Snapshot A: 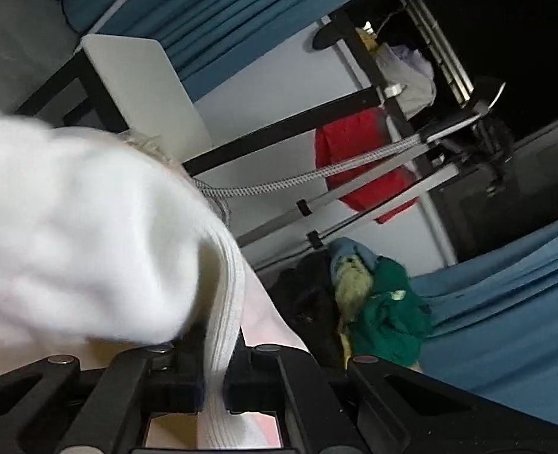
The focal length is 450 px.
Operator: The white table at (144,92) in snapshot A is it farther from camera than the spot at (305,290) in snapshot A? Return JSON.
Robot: {"result": false}
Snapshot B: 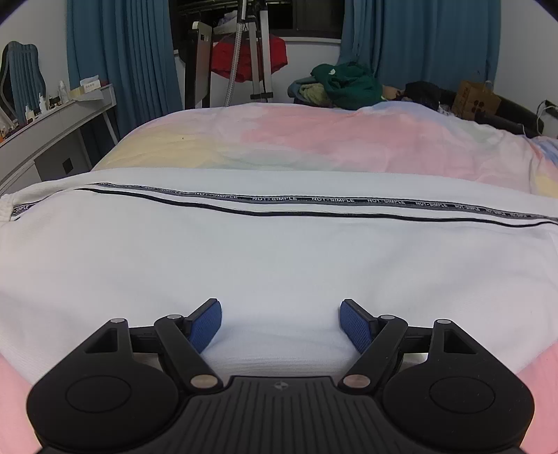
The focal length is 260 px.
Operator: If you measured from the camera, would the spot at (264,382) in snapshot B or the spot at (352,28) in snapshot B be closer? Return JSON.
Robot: {"result": "spot at (264,382) in snapshot B"}
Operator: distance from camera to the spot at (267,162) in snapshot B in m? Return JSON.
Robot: {"result_m": 0.38}
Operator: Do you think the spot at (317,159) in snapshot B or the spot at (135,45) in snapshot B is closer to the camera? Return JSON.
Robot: {"result": "spot at (317,159) in snapshot B"}
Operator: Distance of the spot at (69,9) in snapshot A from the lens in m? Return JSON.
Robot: {"result_m": 1.72}
